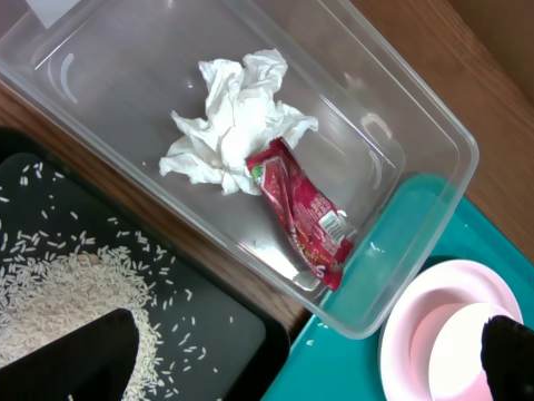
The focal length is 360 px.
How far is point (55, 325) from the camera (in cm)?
26.6
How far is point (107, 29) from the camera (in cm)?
29.2
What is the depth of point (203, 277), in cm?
30.6
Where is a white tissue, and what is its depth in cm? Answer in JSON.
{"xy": [233, 123], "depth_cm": 27.3}
